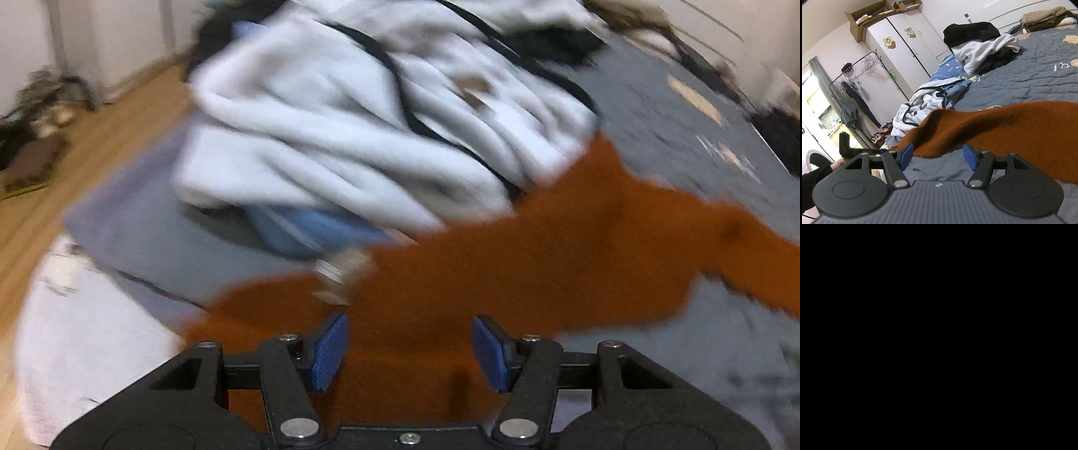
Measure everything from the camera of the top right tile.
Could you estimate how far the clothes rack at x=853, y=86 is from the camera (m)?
1.68 m

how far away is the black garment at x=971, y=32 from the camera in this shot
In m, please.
0.64 m

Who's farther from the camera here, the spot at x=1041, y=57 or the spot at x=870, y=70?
The spot at x=870, y=70

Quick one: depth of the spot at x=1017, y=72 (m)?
0.43 m

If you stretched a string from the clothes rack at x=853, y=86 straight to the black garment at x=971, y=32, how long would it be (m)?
1.87 m

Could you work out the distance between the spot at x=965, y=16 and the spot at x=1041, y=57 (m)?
1.81 m

